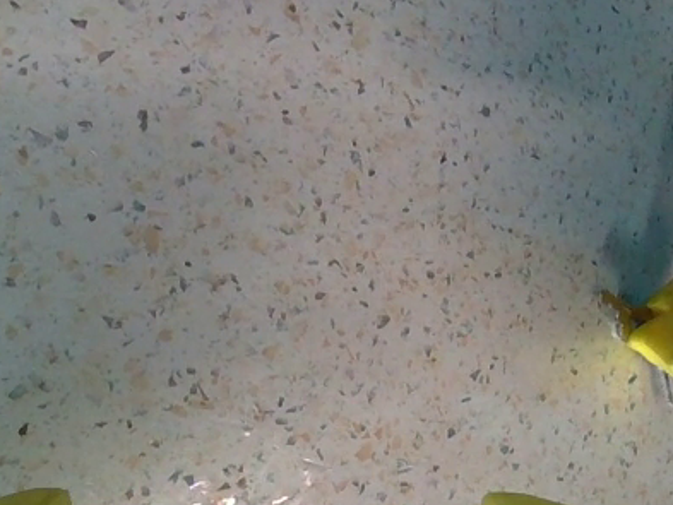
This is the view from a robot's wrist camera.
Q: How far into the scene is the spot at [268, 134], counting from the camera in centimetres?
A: 15.3
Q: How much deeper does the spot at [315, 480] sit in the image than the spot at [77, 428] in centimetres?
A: 3.3
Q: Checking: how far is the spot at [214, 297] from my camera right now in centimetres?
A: 14.3
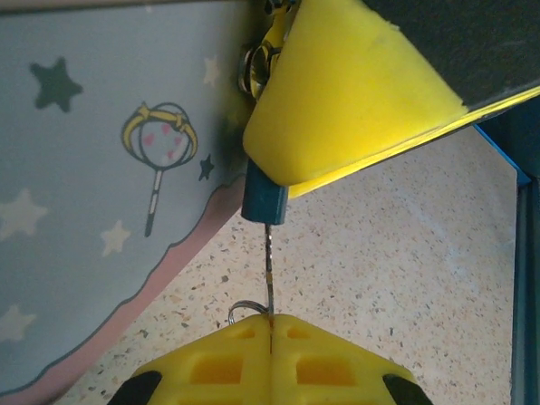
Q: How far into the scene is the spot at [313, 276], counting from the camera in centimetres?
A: 20.4
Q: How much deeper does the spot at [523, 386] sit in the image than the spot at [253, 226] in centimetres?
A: 5.7
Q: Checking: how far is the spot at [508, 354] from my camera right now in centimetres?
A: 26.4
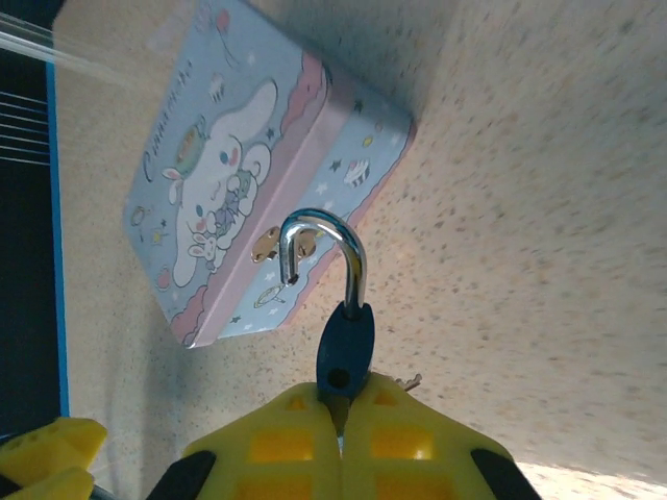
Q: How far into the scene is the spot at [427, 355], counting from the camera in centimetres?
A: 21.7
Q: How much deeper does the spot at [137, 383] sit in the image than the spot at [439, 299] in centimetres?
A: 23.6
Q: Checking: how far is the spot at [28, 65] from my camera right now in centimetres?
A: 70.5
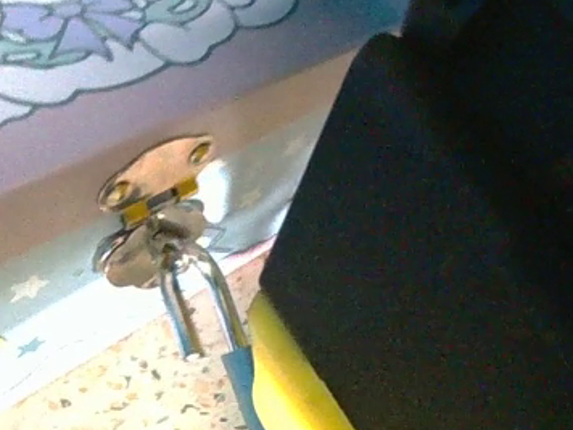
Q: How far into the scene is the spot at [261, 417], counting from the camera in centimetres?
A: 10.7
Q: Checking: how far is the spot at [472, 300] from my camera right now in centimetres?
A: 6.4
